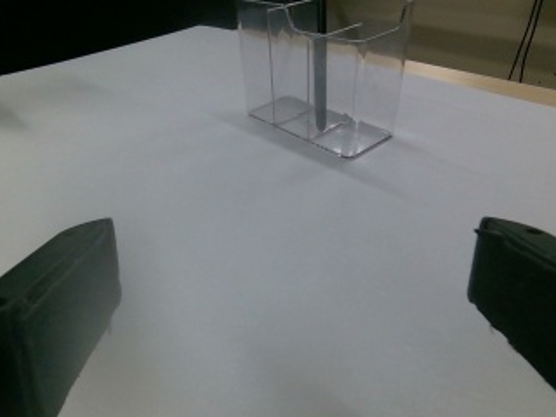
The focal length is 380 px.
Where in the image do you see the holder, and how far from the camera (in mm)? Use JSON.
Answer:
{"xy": [327, 73], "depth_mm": 258}

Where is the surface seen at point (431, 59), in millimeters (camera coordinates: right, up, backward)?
(591, 574, -1480)

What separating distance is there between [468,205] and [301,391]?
15.6 centimetres

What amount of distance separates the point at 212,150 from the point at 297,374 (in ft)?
0.661

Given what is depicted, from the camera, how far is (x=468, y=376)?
0.494 ft

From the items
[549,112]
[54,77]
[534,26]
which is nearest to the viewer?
[549,112]

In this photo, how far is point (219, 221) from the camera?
23.4cm

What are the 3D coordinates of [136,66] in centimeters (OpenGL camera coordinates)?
(-19.2, 19.2, -50.1)

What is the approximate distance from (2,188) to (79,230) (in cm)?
26.4

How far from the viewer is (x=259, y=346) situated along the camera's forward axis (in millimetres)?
164

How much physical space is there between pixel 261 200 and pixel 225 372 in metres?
0.120

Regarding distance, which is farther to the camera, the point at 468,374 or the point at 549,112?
the point at 549,112

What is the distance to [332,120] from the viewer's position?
27.6 cm

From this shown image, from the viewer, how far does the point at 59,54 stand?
0.877 m

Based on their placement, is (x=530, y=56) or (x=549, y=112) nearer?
(x=549, y=112)

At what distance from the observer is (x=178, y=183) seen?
27.0 cm

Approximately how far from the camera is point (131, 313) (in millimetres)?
180

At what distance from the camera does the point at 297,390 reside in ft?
0.487
